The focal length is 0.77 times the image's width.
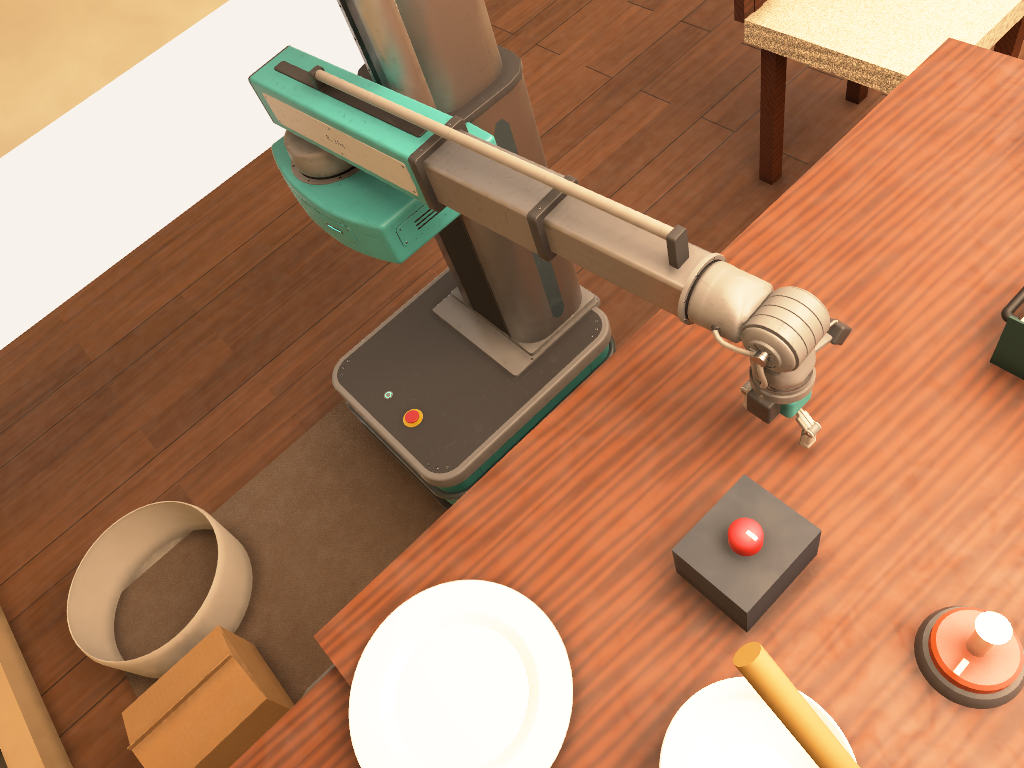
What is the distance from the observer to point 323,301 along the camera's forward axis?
247.8 cm

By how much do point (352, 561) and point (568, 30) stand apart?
2.090 metres

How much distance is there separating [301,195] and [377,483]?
3.016 ft

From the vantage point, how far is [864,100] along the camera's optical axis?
2.384m

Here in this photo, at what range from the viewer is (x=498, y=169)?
39.48 inches

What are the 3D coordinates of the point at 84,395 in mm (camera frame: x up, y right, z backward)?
(-36, -1346, -2508)

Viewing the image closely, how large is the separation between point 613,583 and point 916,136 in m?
0.813

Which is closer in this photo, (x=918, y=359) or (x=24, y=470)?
(x=918, y=359)

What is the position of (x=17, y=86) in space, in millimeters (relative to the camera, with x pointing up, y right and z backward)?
(1245, -2070, -3334)

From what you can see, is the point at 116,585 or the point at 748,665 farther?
the point at 116,585

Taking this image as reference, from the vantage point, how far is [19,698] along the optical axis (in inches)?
73.97

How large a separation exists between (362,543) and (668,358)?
1.137m

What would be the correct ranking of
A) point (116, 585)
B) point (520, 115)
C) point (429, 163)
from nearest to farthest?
point (429, 163)
point (520, 115)
point (116, 585)

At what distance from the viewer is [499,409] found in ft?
5.804

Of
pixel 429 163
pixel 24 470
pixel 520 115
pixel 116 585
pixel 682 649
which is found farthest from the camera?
pixel 24 470

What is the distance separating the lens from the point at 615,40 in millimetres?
2837

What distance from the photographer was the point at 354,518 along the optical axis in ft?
6.573

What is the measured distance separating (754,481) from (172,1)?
12.105ft

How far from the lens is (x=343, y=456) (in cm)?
211.6

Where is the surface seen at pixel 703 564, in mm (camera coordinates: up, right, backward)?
(-191, 203, -845)

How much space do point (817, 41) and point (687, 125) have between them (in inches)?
28.56

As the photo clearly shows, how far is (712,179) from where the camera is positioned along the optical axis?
7.742 feet

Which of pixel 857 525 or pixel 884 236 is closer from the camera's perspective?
pixel 857 525
